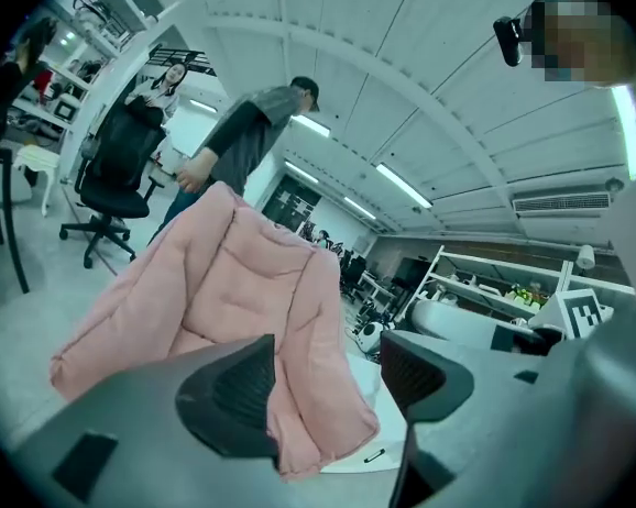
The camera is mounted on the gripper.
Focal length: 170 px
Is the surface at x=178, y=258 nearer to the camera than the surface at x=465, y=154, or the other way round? The surface at x=178, y=258
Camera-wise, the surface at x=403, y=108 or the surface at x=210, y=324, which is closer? The surface at x=210, y=324
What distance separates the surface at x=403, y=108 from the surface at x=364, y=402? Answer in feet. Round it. About 9 feet
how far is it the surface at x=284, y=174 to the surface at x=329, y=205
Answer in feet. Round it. About 6 feet
